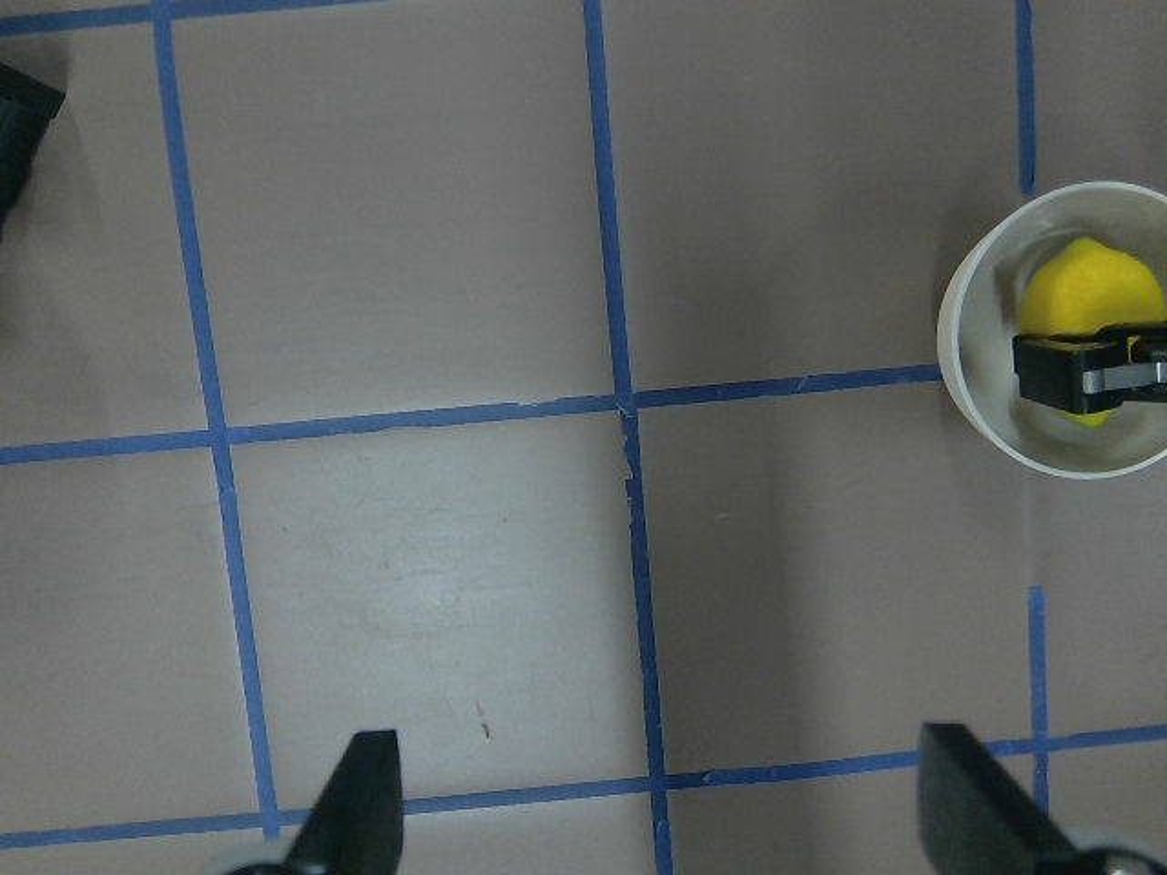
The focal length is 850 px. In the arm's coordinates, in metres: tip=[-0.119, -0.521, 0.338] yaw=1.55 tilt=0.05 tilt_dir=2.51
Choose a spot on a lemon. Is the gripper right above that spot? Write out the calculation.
Lemon: pixel (1091, 287)
Spot straight below the gripper: (597, 497)
Offset right in the image ≈ 0.257 m
Offset up in the image ≈ 0.111 m
Image right, in the arm's axes = (cos(yaw), sin(yaw)) = (cos(1.55), sin(1.55)) = (0.021, 1.000)
Image up, in the arm's axes = (-sin(yaw), cos(yaw)) = (-1.000, 0.021)
Move = offset right × image right + offset up × image up = 0.257 × (0.021, 1.000) + 0.111 × (-1.000, 0.021) = (-0.106, 0.259) m
New position = tip + move = (-0.119, -0.521) + (-0.106, 0.259) = (-0.225, -0.262) m
Distance to move = √((-0.106)² + 0.259²) = 0.280 m
Lined up (within 0.02 m)? 0.280 ≥ 0.02, so no
